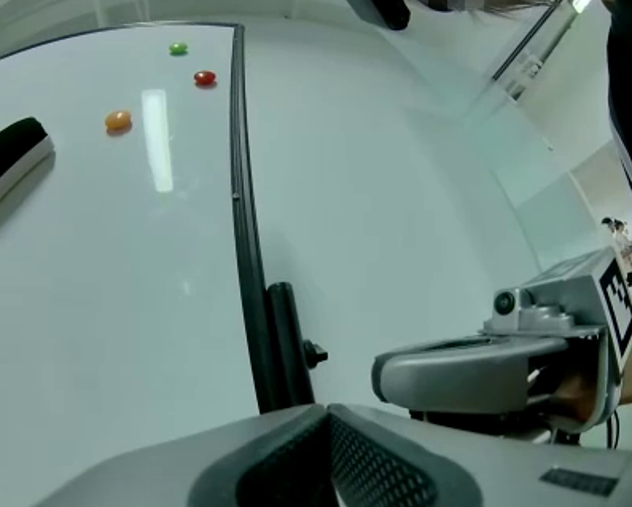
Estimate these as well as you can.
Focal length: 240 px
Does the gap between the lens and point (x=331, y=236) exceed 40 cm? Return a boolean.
true
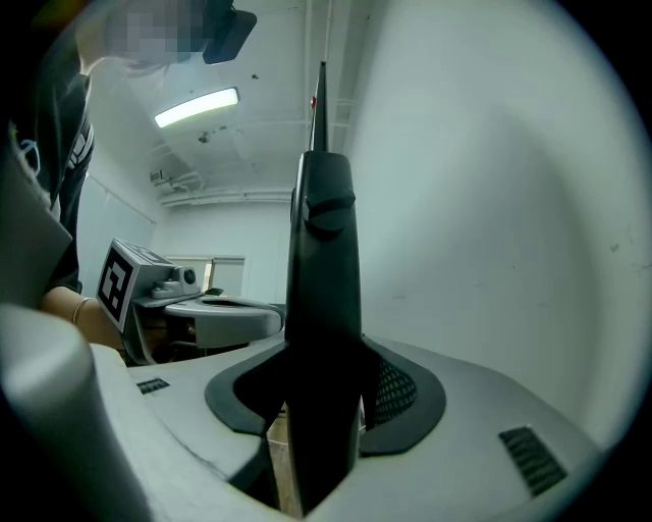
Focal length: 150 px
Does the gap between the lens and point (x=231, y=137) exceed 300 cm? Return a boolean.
false
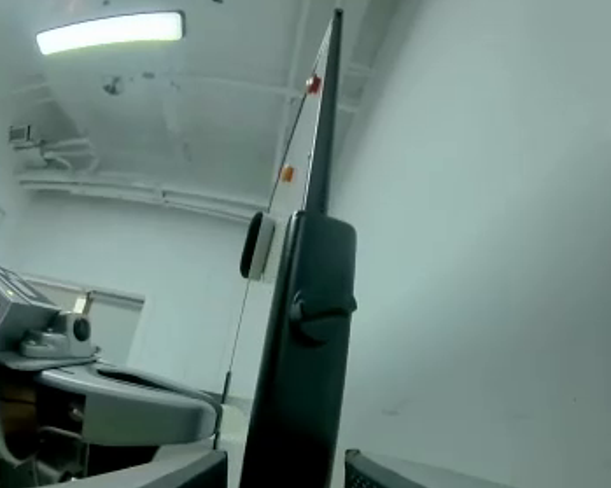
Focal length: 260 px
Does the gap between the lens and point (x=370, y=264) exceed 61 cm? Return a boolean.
true
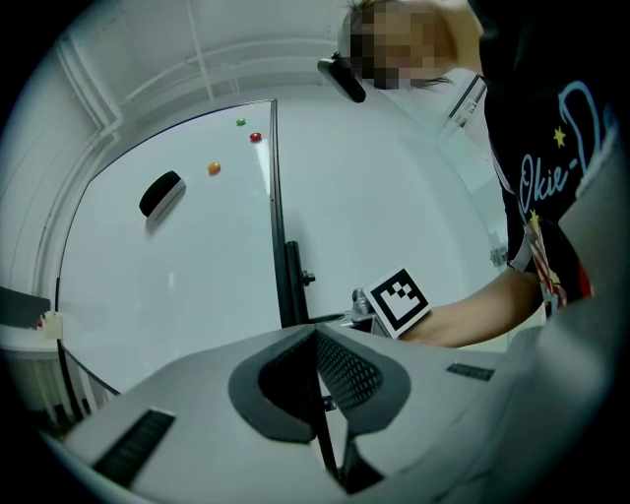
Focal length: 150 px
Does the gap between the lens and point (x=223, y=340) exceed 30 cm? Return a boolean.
false
